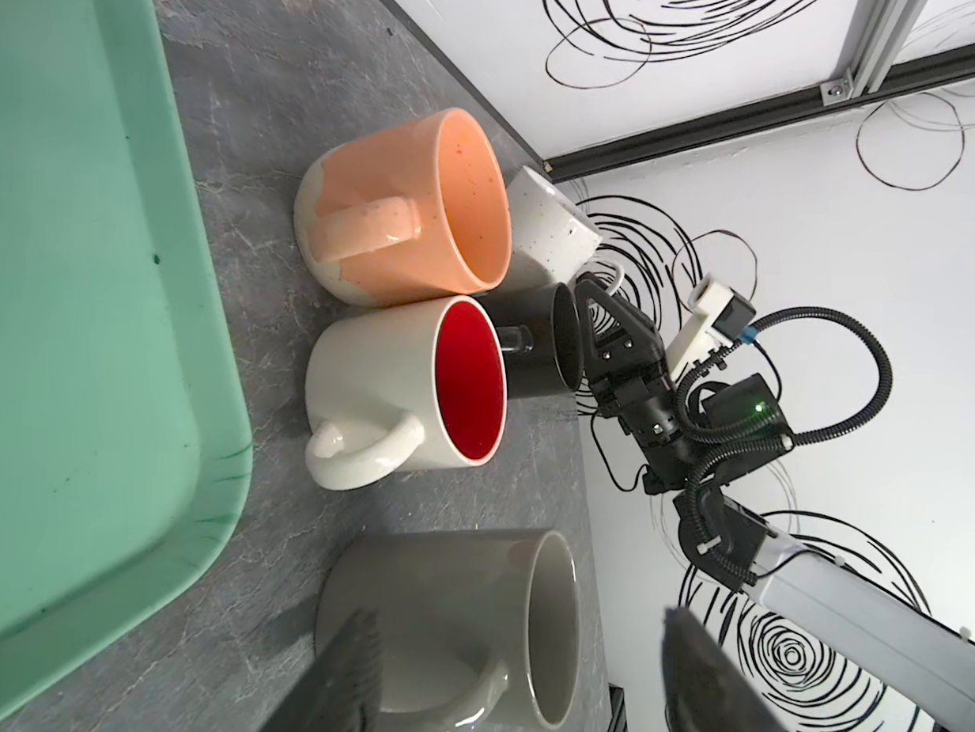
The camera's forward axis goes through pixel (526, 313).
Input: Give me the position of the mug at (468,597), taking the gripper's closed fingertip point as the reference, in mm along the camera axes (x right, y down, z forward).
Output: (-24, 62, 144)
